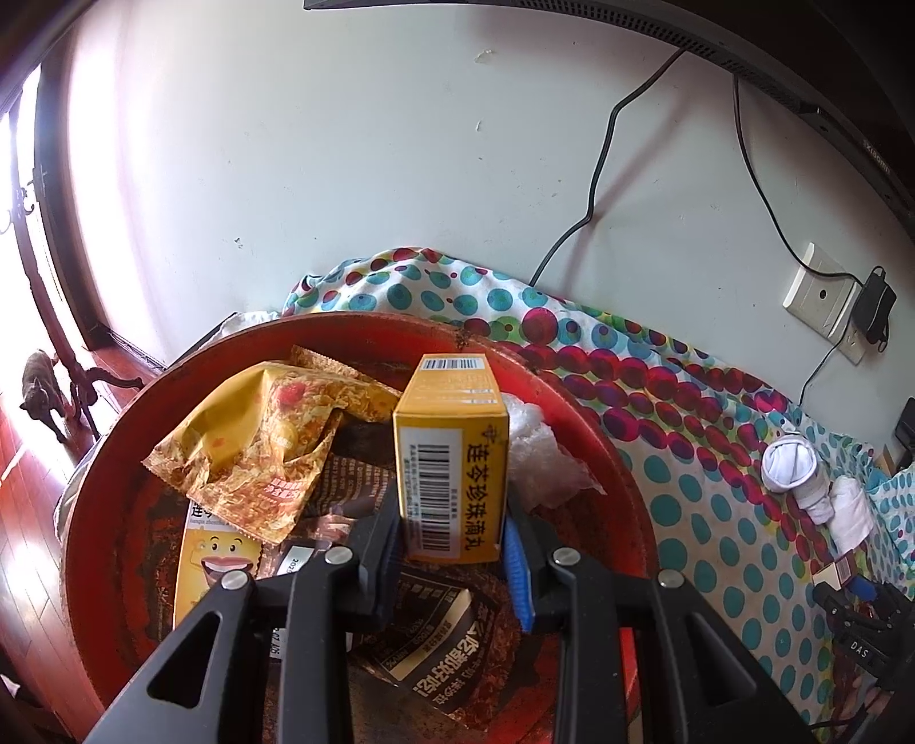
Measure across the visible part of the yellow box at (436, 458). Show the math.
Real span: about 2.9 cm
Opposite edges: (396, 458), (507, 458)
Span in pixels = 507 - 396 = 111 px
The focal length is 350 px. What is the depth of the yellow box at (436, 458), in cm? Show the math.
Distance = focal length * real span / span in pixels = 350 * 2.9 / 111 = 9.1 cm
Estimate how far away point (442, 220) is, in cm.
34.4
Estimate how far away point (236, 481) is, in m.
0.14
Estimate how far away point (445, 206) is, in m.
0.33
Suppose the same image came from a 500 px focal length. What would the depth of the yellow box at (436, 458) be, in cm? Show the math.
Distance = focal length * real span / span in pixels = 500 * 2.9 / 111 = 13.1 cm
